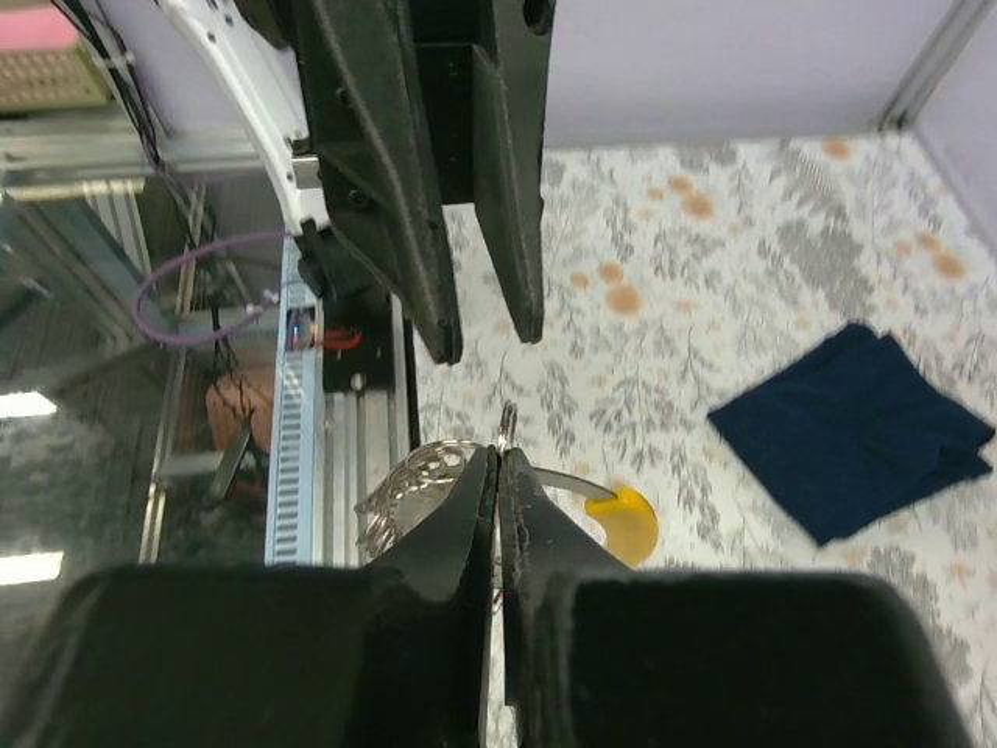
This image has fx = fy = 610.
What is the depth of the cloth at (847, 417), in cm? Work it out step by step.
Actual size ~ 17.0 cm
Opposite edges: (807, 355), (904, 507)
Size in pixels = sqrt((904 - 807)**2 + (507 - 355)**2) = 180 px
Depth = focal length * actual size / size in pixels = 610 * 17.0 / 180 = 57.6 cm
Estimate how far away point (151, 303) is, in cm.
64.8
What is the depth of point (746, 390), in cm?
59.3
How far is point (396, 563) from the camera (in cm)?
7.8
